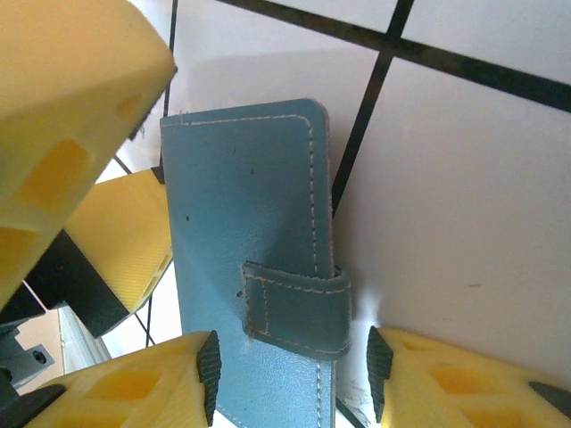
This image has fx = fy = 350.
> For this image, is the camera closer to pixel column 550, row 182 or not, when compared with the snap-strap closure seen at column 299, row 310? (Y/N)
Y
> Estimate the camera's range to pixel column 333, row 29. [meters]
0.088 meters
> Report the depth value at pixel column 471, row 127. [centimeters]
6.9 centimeters
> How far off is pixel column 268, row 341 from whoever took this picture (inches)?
3.8 inches
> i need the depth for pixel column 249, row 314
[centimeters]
10.1 centimeters
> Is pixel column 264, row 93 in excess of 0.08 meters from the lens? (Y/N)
Y
